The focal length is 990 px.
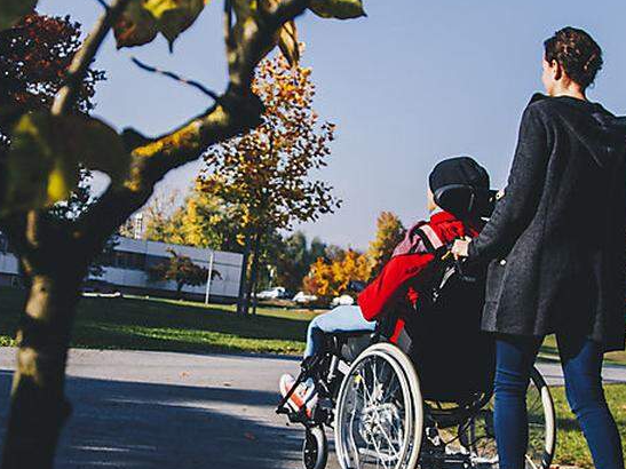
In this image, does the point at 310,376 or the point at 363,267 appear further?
the point at 363,267

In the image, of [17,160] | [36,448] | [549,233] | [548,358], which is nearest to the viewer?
[17,160]

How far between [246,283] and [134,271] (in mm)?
44960

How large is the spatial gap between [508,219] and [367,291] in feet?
3.14

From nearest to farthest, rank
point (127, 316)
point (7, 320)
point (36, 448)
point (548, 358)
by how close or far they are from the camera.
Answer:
point (36, 448)
point (7, 320)
point (127, 316)
point (548, 358)

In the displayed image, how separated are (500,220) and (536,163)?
0.90 ft

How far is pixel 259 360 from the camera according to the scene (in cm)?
1492

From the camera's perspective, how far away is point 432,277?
492 cm

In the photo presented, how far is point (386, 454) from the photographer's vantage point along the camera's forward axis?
4.93 metres

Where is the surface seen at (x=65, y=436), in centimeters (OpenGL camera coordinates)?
(-147, -121, -576)

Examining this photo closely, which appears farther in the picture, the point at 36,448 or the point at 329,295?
the point at 329,295

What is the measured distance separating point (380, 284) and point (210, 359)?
9.38 metres

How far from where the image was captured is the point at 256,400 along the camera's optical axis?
9137 millimetres

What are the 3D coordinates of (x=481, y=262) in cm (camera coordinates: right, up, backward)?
(73, -12, -448)

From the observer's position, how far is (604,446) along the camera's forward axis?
165 inches

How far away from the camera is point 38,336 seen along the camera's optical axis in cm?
107

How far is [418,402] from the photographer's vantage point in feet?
14.9

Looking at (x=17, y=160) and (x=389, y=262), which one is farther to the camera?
(x=389, y=262)

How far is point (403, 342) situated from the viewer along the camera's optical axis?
5015 mm

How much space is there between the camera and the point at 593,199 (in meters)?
4.27

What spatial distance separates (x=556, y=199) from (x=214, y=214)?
63892mm

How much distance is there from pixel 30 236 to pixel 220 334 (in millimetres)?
20136

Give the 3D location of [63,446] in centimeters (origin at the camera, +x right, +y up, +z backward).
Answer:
(-139, -119, -539)
